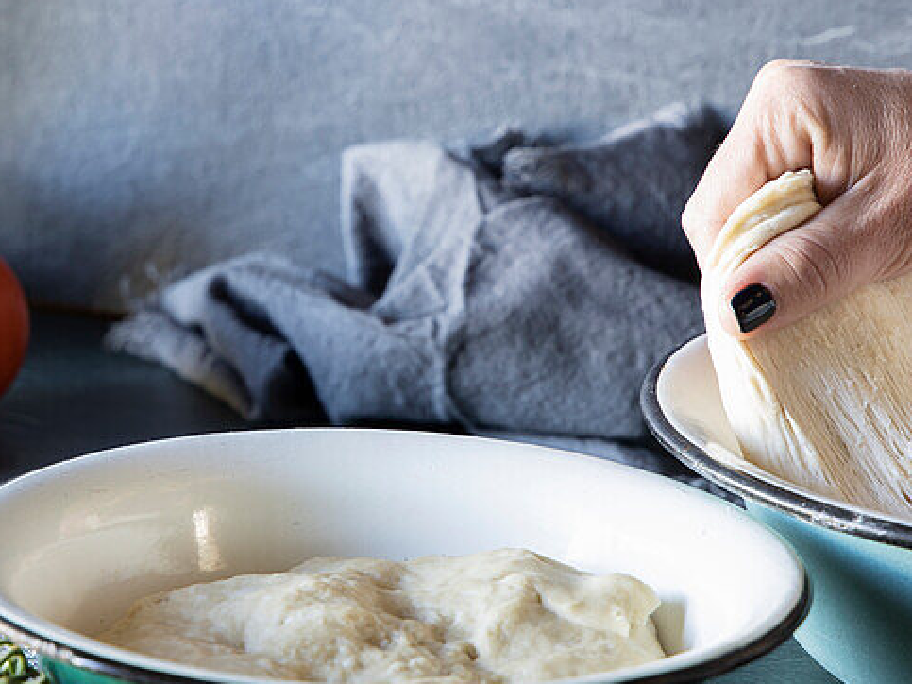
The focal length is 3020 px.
1. Find the depth of the gray linen napkin. Answer in centimeters.
109.6 cm
2. quick q: pixel (x=788, y=271) farther from cam than pixel (x=452, y=350)?
No
3. what is distance of pixel (x=756, y=167) to the camera
Answer in centimeters.
86.2 cm
